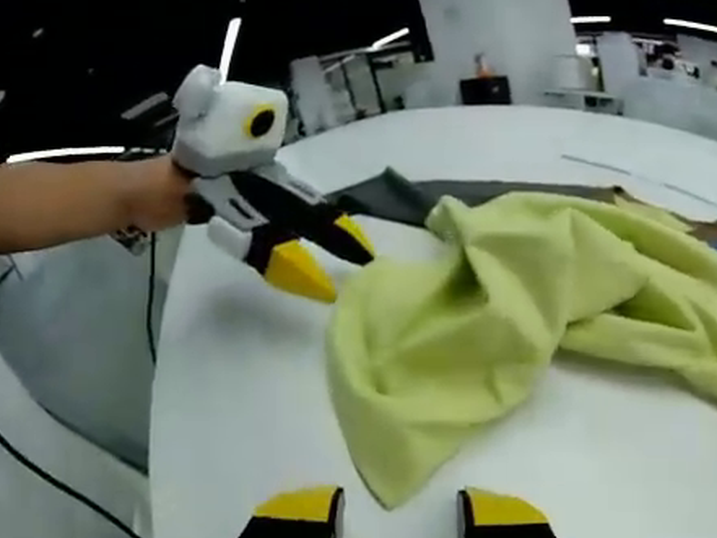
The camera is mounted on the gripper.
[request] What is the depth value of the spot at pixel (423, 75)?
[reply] The camera is 331.6 centimeters from the spot at pixel (423, 75).
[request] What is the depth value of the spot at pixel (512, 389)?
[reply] The camera is 12.6 centimeters from the spot at pixel (512, 389).
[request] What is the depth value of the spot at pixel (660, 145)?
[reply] The camera is 44.3 centimeters from the spot at pixel (660, 145).
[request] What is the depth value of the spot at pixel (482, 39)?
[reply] The camera is 240.6 centimeters from the spot at pixel (482, 39).
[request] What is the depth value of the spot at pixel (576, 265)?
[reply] The camera is 13.1 centimeters from the spot at pixel (576, 265).
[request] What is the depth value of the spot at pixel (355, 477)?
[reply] The camera is 12.3 centimeters from the spot at pixel (355, 477).
